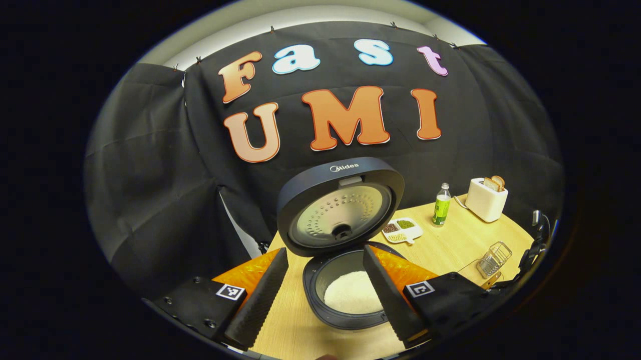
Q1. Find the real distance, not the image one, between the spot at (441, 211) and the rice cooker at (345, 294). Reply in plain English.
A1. Measured in 3D, the distance from the spot at (441, 211) to the rice cooker at (345, 294) is 50.6 centimeters.

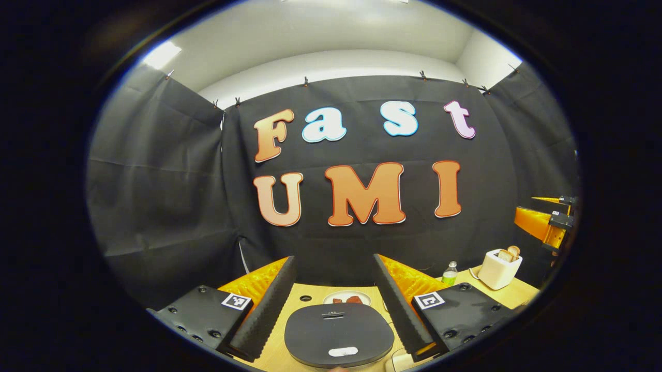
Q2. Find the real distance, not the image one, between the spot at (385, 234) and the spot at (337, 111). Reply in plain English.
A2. Measured in 3D, the distance from the spot at (385, 234) to the spot at (337, 111) is 76.1 centimeters.

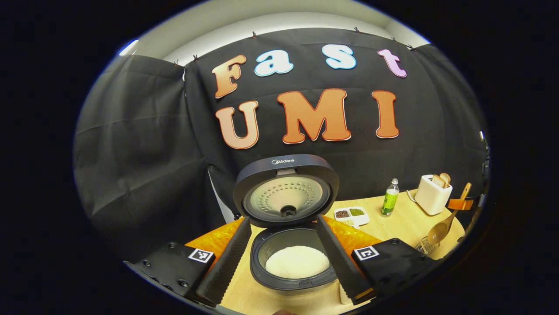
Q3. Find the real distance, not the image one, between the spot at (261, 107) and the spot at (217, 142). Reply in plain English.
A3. Measured in 3D, the distance from the spot at (261, 107) to the spot at (217, 142) is 44.2 centimeters.

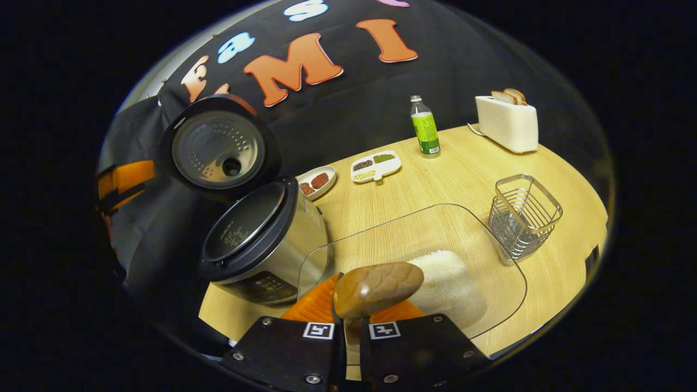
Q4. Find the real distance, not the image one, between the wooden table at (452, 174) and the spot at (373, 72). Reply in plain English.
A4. Measured in 3D, the distance from the wooden table at (452, 174) to the spot at (373, 72) is 53.5 centimeters.

